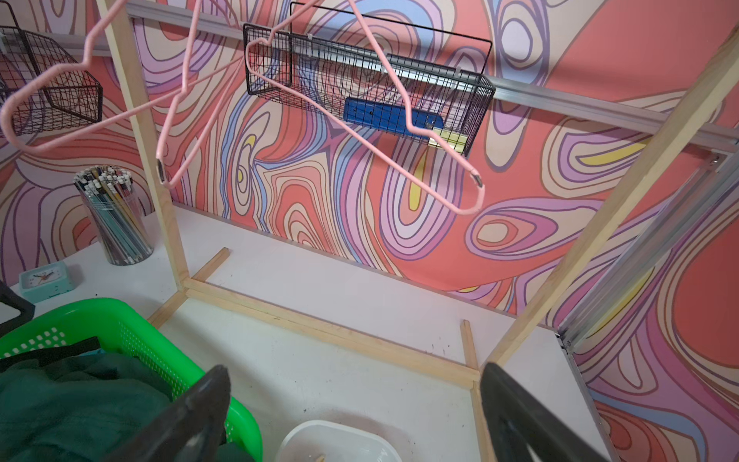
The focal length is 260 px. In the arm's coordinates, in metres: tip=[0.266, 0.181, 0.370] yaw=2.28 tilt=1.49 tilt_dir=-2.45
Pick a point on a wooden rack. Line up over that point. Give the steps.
Wooden rack: pixel (589, 239)
Where the gripper would land: below the image
Offset right in the image ≈ 0.276 m
Offset up in the image ≈ 0.202 m
Image right, in the arm's axes = (cos(yaw), sin(yaw)) = (cos(2.28), sin(2.28)) = (-0.651, 0.759)
Image up, in the arm's axes = (-sin(yaw), cos(yaw)) = (-0.759, -0.651)
Move = offset right × image right + offset up × image up = 0.276 × (-0.651, 0.759) + 0.202 × (-0.759, -0.651) = (-0.333, 0.078) m
Target = tip + move = (0.266, 0.181) + (-0.333, 0.078) = (-0.067, 0.259) m
Length of the move = √((-0.333)² + 0.078²) = 0.342 m
Lined up before the move (within 0.02 m)? 0.342 ≥ 0.02, so no
